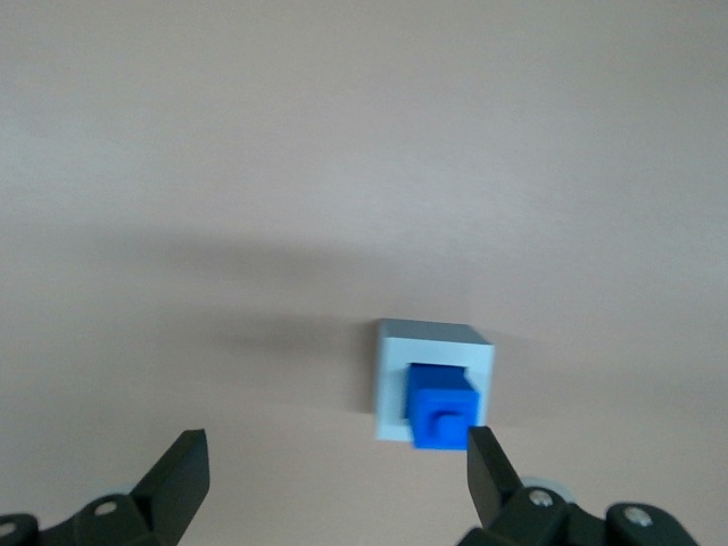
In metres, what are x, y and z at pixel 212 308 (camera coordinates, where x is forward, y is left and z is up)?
(0.435, 0.156, -0.035)

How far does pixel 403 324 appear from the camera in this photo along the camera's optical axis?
417mm

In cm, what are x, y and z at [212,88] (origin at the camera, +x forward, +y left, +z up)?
(41.2, 14.8, 17.6)

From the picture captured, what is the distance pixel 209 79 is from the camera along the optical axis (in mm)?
411

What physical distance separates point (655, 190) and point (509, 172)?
0.499 ft

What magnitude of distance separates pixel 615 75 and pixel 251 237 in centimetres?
38.9

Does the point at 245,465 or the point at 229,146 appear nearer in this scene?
the point at 229,146

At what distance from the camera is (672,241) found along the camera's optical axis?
44.4 centimetres

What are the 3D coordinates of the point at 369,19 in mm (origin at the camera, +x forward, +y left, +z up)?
(410, 0, 239)

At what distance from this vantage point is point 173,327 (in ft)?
1.43

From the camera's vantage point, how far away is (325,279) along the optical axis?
43.6 cm

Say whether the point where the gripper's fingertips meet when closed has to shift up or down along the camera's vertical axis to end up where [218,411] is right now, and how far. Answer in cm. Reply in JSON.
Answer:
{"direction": "down", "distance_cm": 8.8}

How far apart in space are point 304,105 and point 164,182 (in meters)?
0.15

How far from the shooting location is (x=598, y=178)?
434 mm

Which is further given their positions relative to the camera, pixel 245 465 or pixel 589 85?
pixel 245 465

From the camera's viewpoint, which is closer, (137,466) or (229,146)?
(229,146)

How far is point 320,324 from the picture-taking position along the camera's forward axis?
0.44 m

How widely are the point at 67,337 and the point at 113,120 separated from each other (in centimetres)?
21.8

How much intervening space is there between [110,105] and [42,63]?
2.76 inches

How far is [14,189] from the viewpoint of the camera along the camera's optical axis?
16.35 inches

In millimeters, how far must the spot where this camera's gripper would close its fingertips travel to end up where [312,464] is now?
340

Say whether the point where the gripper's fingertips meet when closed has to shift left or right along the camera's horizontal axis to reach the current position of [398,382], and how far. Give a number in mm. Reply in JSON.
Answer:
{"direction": "right", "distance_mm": 35}

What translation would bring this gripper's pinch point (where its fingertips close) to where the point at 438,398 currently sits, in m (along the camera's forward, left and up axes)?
(0.156, -0.059, -0.036)

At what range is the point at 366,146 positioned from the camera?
42.3 cm

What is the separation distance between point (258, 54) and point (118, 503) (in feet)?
1.33
